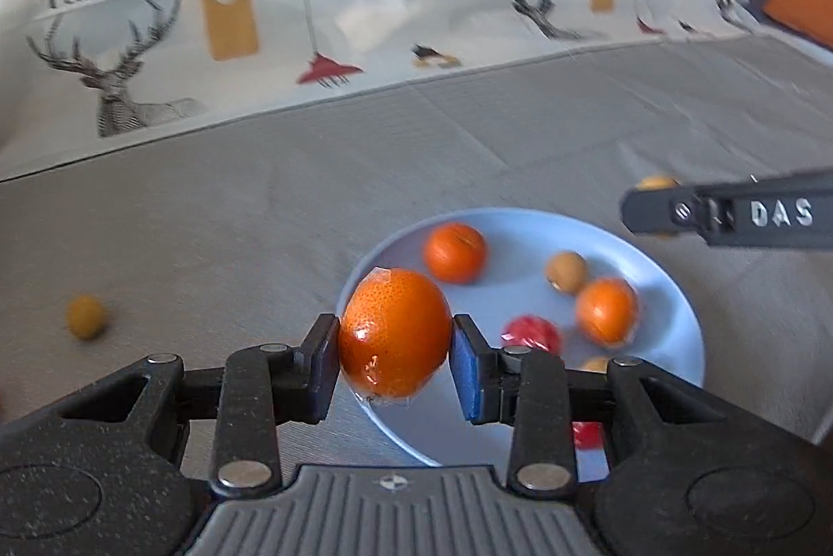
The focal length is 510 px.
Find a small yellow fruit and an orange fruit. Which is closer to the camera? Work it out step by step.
Small yellow fruit: at (87, 316), depth ≈ 26.0 cm
Orange fruit: at (394, 326), depth ≈ 13.5 cm
Compare the depths: 13.5 < 26.0
Closer to the camera: orange fruit
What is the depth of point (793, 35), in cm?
96.4
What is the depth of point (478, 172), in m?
0.425
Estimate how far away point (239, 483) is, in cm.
5.8
